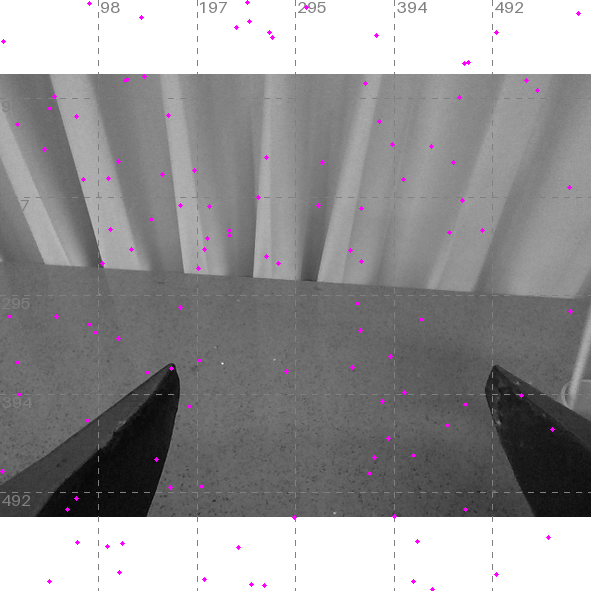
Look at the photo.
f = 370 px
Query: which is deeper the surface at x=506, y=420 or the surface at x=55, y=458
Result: surface at x=506, y=420
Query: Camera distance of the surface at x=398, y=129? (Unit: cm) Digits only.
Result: 52.8
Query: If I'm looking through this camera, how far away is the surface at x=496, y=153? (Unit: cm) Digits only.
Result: 52.8
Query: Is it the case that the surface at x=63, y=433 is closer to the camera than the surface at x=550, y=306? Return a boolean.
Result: true
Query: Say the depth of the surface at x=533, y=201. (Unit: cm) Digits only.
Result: 57.9
